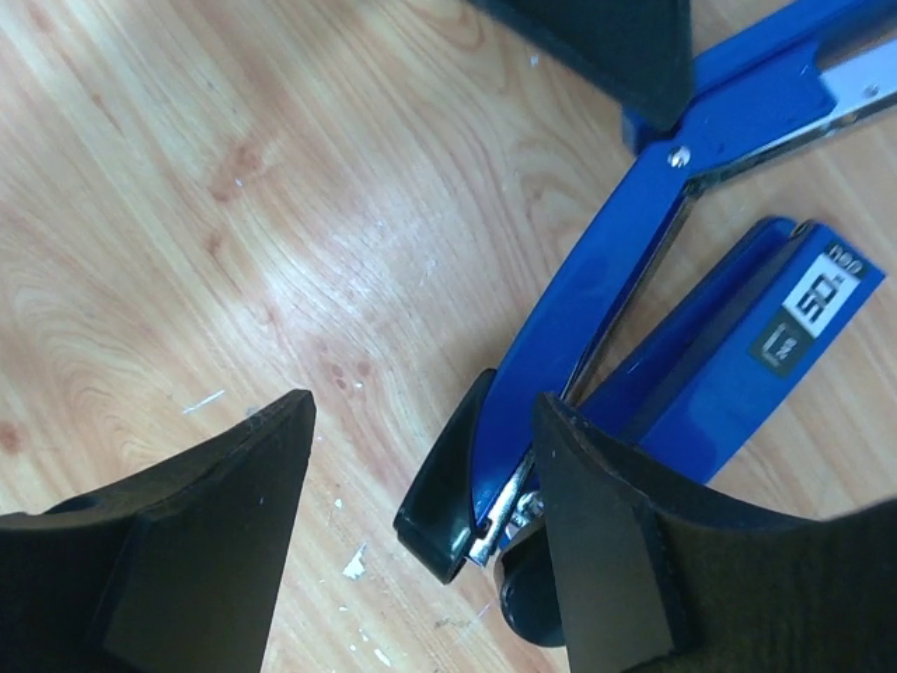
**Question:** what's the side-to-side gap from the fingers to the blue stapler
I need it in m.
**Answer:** 0.081 right

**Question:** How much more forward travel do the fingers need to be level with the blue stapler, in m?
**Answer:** 0.008

